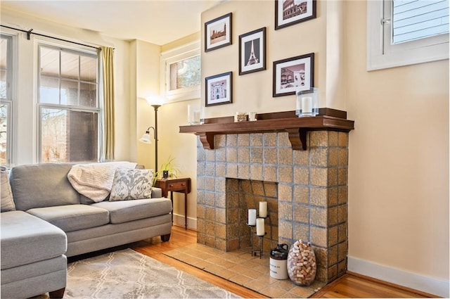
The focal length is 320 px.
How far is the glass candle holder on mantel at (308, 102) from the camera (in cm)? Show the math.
Endpoints: (310, 87), (310, 116)
True span ≈ 22.8 cm
Apparent span = 116 - 87 = 29 px
Depth = focal length × true span / apparent span = 320 × 22.8 / 29 = 251.6 cm
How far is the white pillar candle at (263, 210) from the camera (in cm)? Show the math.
Endpoints: (263, 201), (263, 217)
True span ≈ 16.5 cm
Apparent span = 217 - 201 = 16 px
Depth = focal length × true span / apparent span = 320 × 16.5 / 16 = 330.0 cm
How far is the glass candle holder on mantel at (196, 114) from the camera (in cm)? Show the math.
Endpoints: (195, 104), (195, 124)
True span ≈ 22.7 cm
Apparent span = 124 - 104 = 20 px
Depth = focal length × true span / apparent span = 320 × 22.7 / 20 = 363.2 cm
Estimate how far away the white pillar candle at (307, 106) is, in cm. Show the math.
Endpoints: (306, 96), (306, 113)
True span ≈ 13.0 cm
Apparent span = 113 - 96 = 17 px
Depth = focal length × true span / apparent span = 320 × 13.0 / 17 = 244.7 cm
